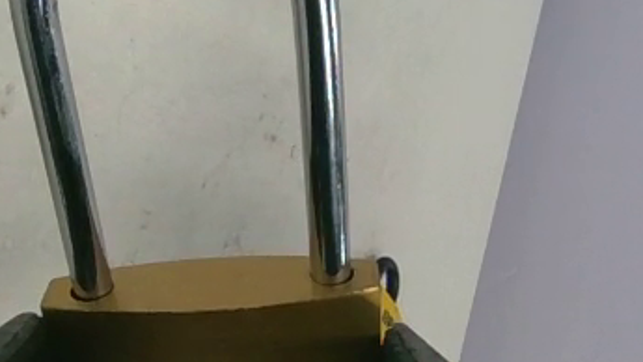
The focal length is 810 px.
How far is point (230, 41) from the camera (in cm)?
31.6
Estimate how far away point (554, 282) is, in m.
0.672
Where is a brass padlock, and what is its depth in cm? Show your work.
Location: (218, 349)
Edges: (50, 184), (344, 136)
Apparent span = √((344 − 50)² + (184 − 136)²) = 298 px
Actual span ≈ 4.6 cm
Distance from the camera = focal length × actual span ÷ apparent span = 810 × 4.6 ÷ 298 = 12.5 cm
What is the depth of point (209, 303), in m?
0.131
